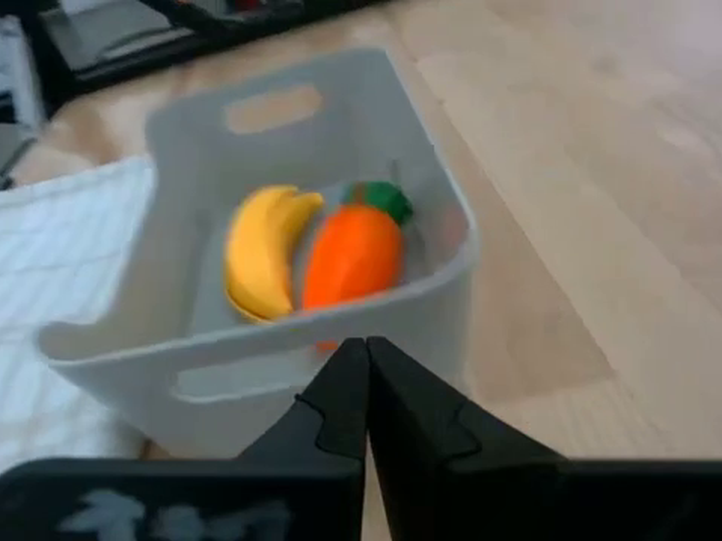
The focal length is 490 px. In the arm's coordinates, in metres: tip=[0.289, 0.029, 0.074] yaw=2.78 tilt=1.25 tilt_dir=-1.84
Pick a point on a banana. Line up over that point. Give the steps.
Banana: at (272, 217)
Where the gripper would land: (416, 515)
Error right in the picture ≈ -0.048 m
Error up in the picture ≈ 0.146 m
Picture right, in the arm's axes = (cos(yaw), sin(yaw)) = (cos(2.78), sin(2.78)) = (-0.935, 0.354)
Picture up, in the arm's axes = (-sin(yaw), cos(yaw)) = (-0.354, -0.935)
Move = error right × picture right + error up × picture up = -0.048 × (-0.935, 0.354) + 0.146 × (-0.354, -0.935) = (-0.007, -0.154) m
Goal = tip + move = (0.289, 0.029) + (-0.007, -0.154) = (0.282, -0.125) m
Length of the move = √((-0.007)² + (-0.154)²) = 0.154 m
Lined up already (within 0.02 m)? 0.154 ≥ 0.02, so no
